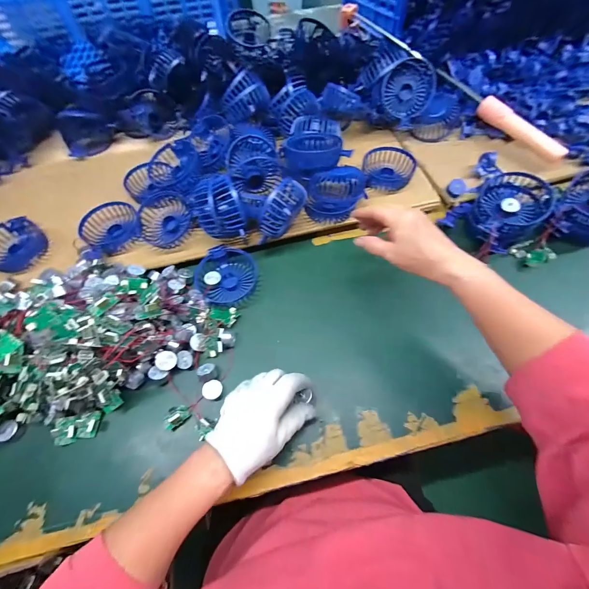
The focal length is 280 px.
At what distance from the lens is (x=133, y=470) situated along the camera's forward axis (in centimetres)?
32.4

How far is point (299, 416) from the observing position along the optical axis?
303 millimetres

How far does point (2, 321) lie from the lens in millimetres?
351

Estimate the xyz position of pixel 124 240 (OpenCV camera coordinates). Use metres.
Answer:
(-0.275, -0.088, 0.454)

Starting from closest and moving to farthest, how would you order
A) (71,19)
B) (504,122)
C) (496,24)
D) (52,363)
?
(52,363), (504,122), (496,24), (71,19)

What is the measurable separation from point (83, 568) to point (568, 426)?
41.9 centimetres

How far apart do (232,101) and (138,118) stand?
243mm

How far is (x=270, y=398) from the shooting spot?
0.289 meters

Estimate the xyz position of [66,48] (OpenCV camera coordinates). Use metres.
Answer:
(-0.657, -0.710, 0.812)

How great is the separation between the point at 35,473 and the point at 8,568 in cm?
8.2

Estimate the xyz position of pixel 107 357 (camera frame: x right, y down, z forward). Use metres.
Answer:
(-0.203, 0.068, 0.305)

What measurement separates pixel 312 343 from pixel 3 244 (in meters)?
0.536

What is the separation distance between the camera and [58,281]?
0.387 meters

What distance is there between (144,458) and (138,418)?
48 mm

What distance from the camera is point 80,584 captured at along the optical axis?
22.9 centimetres

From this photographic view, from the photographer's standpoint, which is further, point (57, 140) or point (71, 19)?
point (71, 19)

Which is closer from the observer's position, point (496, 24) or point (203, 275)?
point (203, 275)

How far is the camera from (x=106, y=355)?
0.306 meters

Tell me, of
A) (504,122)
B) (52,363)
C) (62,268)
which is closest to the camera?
(52,363)

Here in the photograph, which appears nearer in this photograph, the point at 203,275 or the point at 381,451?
the point at 381,451

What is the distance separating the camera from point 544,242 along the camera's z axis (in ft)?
1.417

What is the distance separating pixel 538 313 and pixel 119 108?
793 millimetres

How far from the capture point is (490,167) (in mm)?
490
